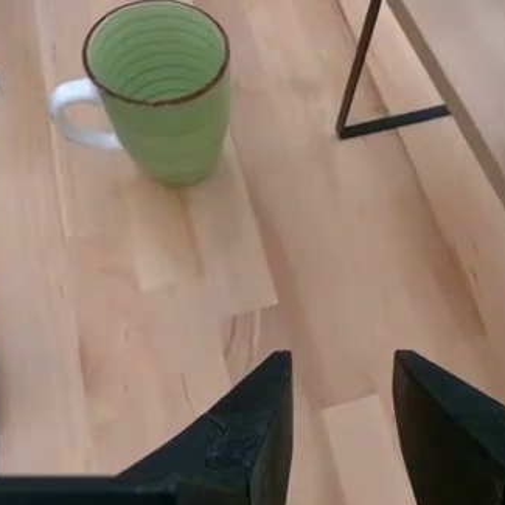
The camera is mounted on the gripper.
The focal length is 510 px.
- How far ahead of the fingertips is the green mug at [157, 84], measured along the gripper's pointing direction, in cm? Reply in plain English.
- For the fingertips to be even with the green mug at [157, 84], the arm must advance 28.8 centimeters.
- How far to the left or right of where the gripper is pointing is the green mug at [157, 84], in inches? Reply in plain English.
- Relative to the jaws, the side-to-side position of the green mug at [157, 84] is 4.5 inches left.
